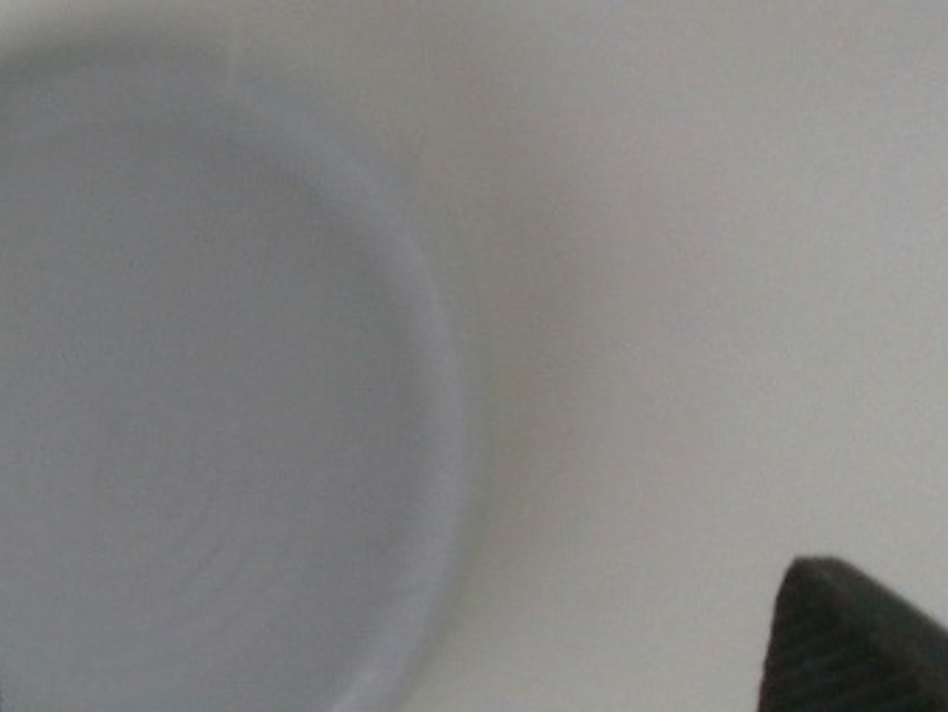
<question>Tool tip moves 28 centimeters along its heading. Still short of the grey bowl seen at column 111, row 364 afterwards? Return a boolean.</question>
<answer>false</answer>
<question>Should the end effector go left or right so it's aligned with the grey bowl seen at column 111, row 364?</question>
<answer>Left, no doubt.</answer>
